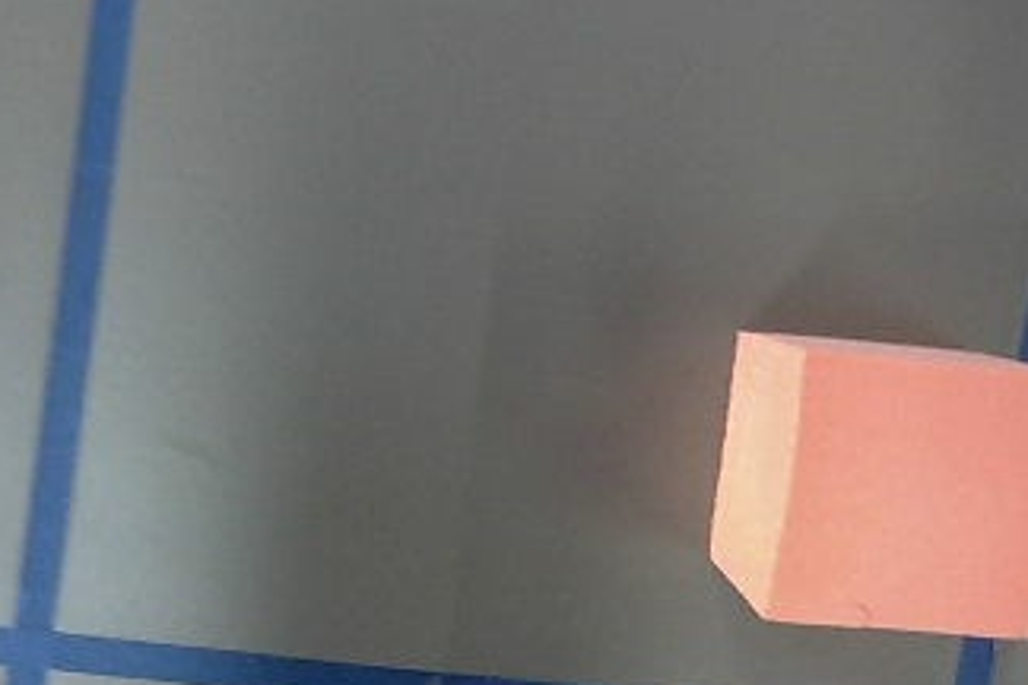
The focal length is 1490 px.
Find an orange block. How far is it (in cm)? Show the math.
Pixel: (889, 467)
Opposite edges: (869, 626), (906, 347)
Size in the image = √((906 − 869)² + (626 − 347)²) = 281 px
True size ≈ 6.3 cm
Depth = focal length × true size ÷ size in the image = 1490 × 6.3 ÷ 281 = 33.4 cm
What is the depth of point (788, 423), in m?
0.329
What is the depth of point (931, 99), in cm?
37.6
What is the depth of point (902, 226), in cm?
37.9
